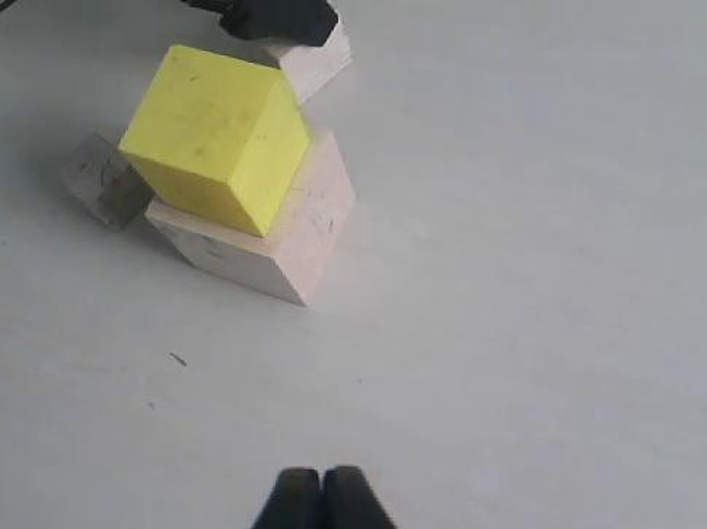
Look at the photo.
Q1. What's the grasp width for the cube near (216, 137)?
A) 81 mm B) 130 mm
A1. A

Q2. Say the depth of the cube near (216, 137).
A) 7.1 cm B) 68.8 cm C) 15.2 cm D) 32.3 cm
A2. D

